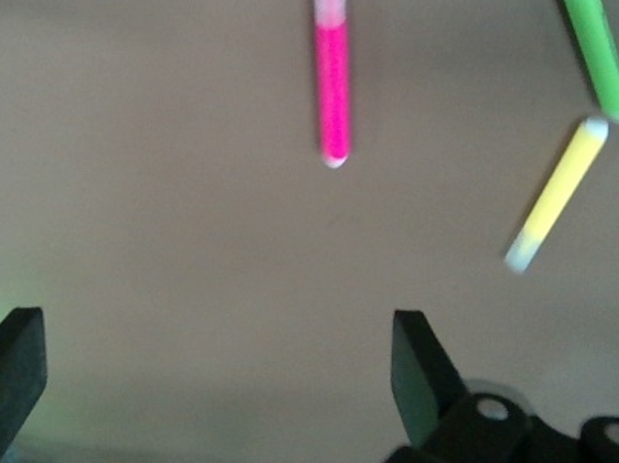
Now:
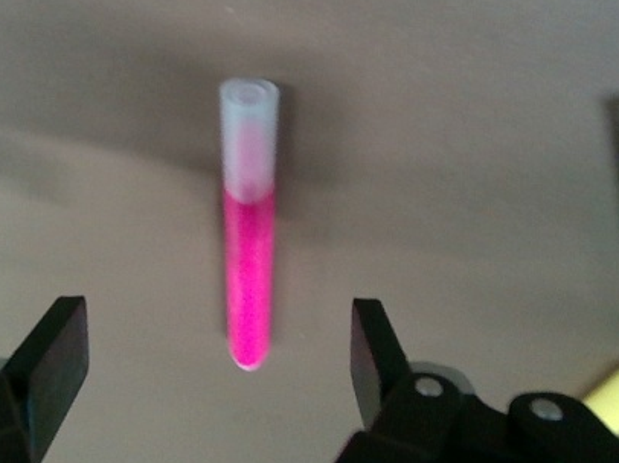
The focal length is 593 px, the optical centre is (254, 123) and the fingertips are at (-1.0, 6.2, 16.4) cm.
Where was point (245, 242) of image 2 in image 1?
[331, 59]
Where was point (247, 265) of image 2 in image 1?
[333, 77]
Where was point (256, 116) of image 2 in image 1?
out of view
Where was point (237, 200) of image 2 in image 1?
[324, 29]
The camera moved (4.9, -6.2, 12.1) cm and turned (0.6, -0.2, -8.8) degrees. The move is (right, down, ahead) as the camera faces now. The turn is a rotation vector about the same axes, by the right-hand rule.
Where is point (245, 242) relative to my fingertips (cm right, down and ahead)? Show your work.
In image 1: (331, 59)
Lens distortion: small
Corrected for the turn = (331, 59) rotated by (-0.6, 0.2, 8.8) degrees = (341, 78)
Disparity in y = 78 - 242 = -164 px
Pixels from centre = 78 - 123 = -45 px
Depth = (focal length · move down - pixels from centre · move ahead) / disparity = (593 · (-6.2) - (-45) · 12.1) / (-164) = (-3676.6 - (-544.5)) / (-164) = -3132.1 / (-164) = 19.1 cm
Right of the camera = (x - centre x) · depth / focal length = (245 - 254) · 19.1 / 593 = -0.3 cm
Down from the camera = (y - centre y) · depth / focal length = (242 - 123) · 19.1 / 593 = 3.8 cm
Offset = (right, down, depth) - fingertips = (-0.3, 3.8, 19.1) - (-1.0, 6.2, 16.4) = (0.7, -2.4, 2.7) cm
If I closed now, would that point be between the fingertips? no
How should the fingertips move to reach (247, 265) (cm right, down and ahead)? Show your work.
In image 1: (333, 77)
Lens distortion: small
Corrected for the turn = (333, 77) rotated by (-0.6, 0.2, 8.8) degrees = (341, 96)
Disparity in y = 96 - 265 = -169 px
Pixels from centre = 96 - 123 = -27 px
Depth = (focal length · move down - pixels from centre · move ahead) / disparity = (593 · (-6.2) - (-27) · 12.1) / (-169) = (-3676.6 - (-326.7)) / (-169) = -3349.9 / (-169) = 19.8 cm
Right of the camera = (x - centre x) · depth / focal length = (247 - 254) · 19.8 / 593 = -0.2 cm
Down from the camera = (y - centre y) · depth / focal length = (265 - 123) · 19.8 / 593 = 4.7 cm
Offset = (right, down, depth) - fingertips = (-0.2, 4.7, 19.8) - (-1.0, 6.2, 16.4) = (0.8, -1.5, 3.4) cm
If I closed now, would that point be between the fingertips? no
